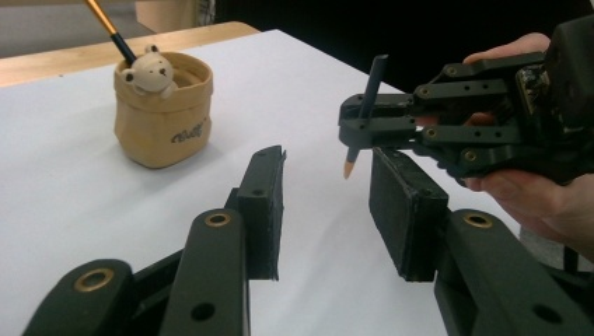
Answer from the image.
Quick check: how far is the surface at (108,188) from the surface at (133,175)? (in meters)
0.022 m.

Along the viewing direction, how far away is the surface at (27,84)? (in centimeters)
31.7 cm.

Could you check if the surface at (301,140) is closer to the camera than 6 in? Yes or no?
No.

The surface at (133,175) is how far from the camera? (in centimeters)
26.2 cm.

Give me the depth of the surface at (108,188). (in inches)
9.7 in.

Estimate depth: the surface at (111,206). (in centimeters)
23.5 cm.

